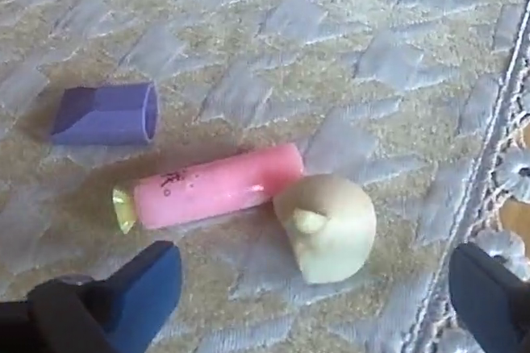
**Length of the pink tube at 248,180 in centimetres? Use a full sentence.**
The overall length of the pink tube at 248,180 works out to 5.8cm.

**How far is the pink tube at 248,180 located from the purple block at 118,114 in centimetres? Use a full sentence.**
The distance from the pink tube at 248,180 to the purple block at 118,114 is 5.1cm.

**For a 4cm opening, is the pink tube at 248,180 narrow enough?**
Yes.

